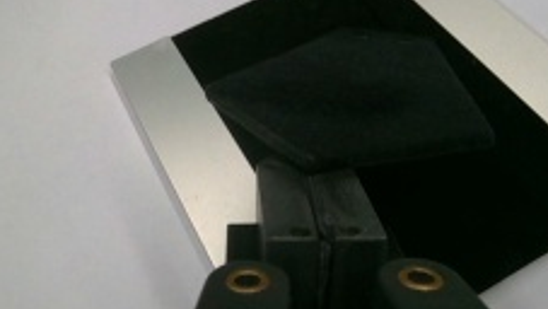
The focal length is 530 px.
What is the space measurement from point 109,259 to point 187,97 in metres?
0.073

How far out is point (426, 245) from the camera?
0.174 metres

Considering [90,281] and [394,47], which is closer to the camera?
[90,281]

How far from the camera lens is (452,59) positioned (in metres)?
0.214

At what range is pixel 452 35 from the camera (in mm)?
222

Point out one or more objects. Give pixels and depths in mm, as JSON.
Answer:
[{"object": "dark tray", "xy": [170, 109], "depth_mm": 214}]

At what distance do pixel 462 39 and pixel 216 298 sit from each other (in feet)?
0.614

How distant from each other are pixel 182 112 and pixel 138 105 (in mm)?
20

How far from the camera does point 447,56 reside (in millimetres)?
215

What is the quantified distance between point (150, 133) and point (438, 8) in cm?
13.4

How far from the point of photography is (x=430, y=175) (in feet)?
0.611

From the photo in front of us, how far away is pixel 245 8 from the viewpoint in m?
0.241

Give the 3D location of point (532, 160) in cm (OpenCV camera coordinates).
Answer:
(9.1, 0.2, 18.7)

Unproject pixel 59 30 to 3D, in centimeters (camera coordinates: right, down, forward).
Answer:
(-10.2, -5.9, 24.6)

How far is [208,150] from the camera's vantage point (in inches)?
7.94

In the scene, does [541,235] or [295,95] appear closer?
[541,235]

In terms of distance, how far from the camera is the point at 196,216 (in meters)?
0.186

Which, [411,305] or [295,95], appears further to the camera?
[295,95]
